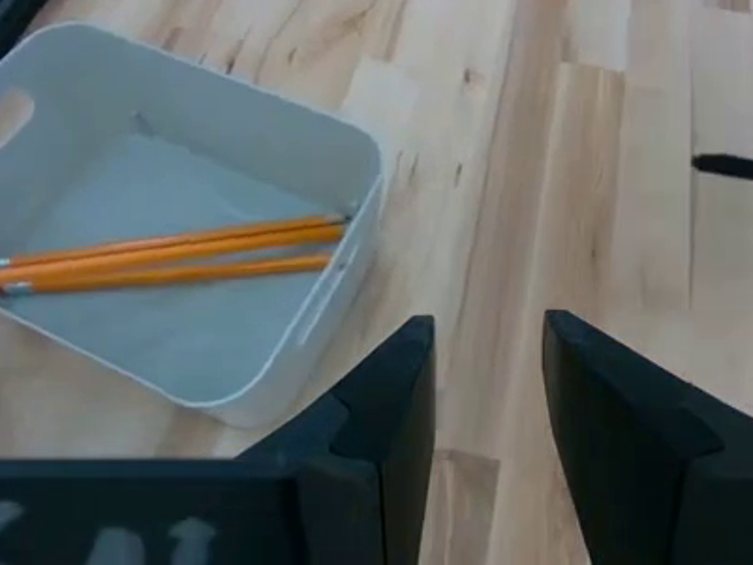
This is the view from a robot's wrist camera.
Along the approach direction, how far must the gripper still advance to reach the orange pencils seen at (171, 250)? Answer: About 175 mm.
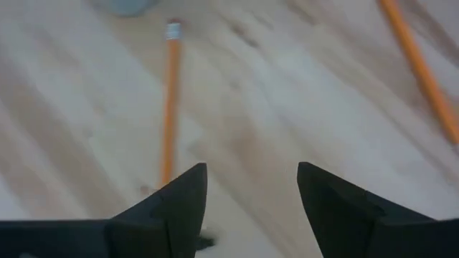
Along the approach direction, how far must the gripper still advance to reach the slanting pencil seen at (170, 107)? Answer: About 96 mm.
